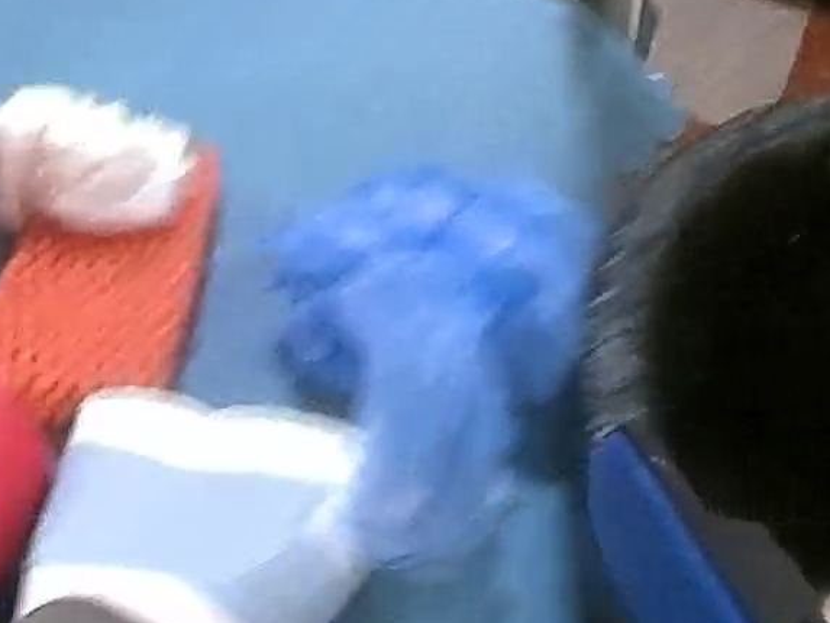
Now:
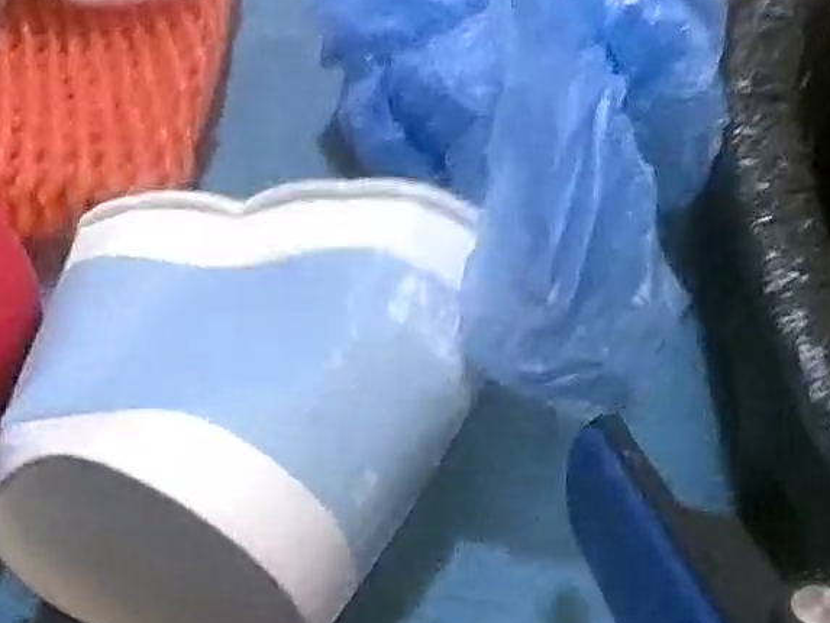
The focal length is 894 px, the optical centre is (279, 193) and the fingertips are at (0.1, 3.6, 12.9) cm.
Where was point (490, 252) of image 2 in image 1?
[367, 462]
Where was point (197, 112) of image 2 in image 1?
[178, 323]
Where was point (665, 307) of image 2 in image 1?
[508, 505]
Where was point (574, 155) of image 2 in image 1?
[437, 386]
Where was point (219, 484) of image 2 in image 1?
[179, 619]
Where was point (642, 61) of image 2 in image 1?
[505, 300]
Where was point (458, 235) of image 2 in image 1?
[343, 450]
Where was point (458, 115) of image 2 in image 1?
[363, 347]
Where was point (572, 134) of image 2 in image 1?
[433, 379]
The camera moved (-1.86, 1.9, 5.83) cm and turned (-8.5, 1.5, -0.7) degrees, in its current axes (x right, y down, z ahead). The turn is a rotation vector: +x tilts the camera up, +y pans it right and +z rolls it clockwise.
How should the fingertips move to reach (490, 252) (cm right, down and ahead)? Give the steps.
Same point in image 1: (367, 462)
Lens distortion: small
Without the rotation = (367, 462) rotated by (8.5, -1.5, 0.7) degrees = (339, 323)
Shift in x = 339 - 490 = -151 px
Pixels from centre = 339 - 279 = 60 px
Depth = (focal length · move right - pixels from centre · move ahead) / shift = (894 · (-1.86) - 60 · 5.83) / (-151) = (-1662.84 - 349.8) / (-151) = -2012.64 / (-151) = 13.3 cm
Right of the camera = (x - centre x) · depth / focal length = (490 - 279) · 13.3 / 894 = 3.1 cm
Down from the camera = (y - centre y) · depth / focal length = (252 - 193) · 13.3 / 894 = 0.9 cm
Offset = (right, down, depth) - fingertips = (3.1, 0.9, 13.3) - (0.1, 3.6, 12.9) = (3.0, -2.7, 0.4) cm
Would the fingertips close on that exact spot? no
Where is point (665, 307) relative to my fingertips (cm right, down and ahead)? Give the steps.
Same point in image 1: (508, 505)
Lens distortion: noticeable, but triangulation still works here
Without the rotation = (508, 505) rotated by (8.5, -1.5, 0.7) degrees = (472, 364)
Shift in x = 472 - 665 = -193 px
Pixels from centre = 472 - 279 = 193 px
Depth = (focal length · move right - pixels from centre · move ahead) / shift = (894 · (-1.86) - 193 · 5.83) / (-193) = (-1662.84 - 1125.19) / (-193) = -2788.03 / (-193) = 14.4 cm
Right of the camera ≈ 6.7 cm
Down from the camera ≈ 2.0 cm
Offset = (right, down, depth) - fingertips = (6.7, 2.0, 14.4) - (0.1, 3.6, 12.9) = (6.6, -1.6, 1.5) cm
Would the fingertips close on that exact spot? no
